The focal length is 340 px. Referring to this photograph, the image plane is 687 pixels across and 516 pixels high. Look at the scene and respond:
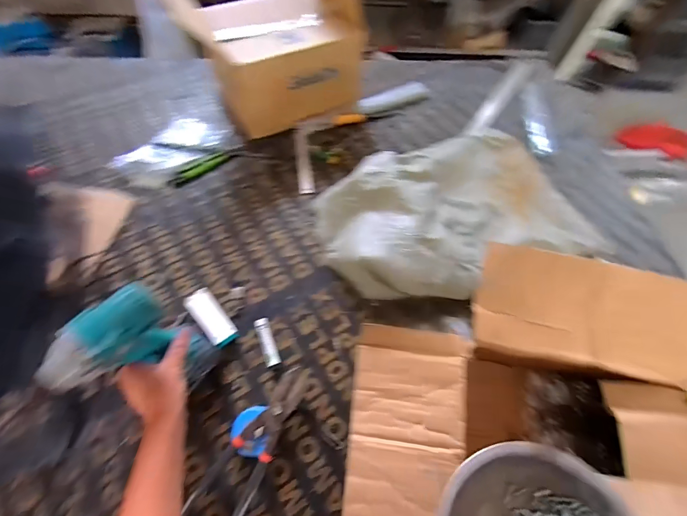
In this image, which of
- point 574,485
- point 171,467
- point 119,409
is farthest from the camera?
point 119,409

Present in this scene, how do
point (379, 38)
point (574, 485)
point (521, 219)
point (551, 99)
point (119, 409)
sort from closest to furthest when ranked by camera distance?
point (574, 485) → point (119, 409) → point (521, 219) → point (551, 99) → point (379, 38)

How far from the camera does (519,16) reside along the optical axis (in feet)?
5.878

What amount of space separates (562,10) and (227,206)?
2.033 metres

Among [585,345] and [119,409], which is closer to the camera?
[585,345]

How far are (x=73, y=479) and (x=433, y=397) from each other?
543 mm

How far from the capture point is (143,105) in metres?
0.978

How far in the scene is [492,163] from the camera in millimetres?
799

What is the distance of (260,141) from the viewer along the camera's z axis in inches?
35.07

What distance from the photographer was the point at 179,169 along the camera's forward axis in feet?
2.671

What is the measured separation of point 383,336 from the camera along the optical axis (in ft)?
1.586

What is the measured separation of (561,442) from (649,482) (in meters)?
0.119

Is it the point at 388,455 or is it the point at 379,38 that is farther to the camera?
the point at 379,38

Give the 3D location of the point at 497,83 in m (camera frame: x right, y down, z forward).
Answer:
(0.487, -0.553, 1.071)

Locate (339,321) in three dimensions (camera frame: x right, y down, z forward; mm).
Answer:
(-7, 120, 644)

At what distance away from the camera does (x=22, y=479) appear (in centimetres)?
50.4

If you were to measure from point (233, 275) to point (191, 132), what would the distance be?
0.428 meters

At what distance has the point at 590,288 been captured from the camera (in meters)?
0.487

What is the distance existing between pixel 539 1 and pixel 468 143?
1538mm

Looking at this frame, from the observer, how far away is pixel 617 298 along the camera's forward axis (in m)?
0.473

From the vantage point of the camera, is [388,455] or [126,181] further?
[126,181]

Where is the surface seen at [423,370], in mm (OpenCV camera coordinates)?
(107, 150, 450)

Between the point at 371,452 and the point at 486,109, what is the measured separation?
95.0 cm
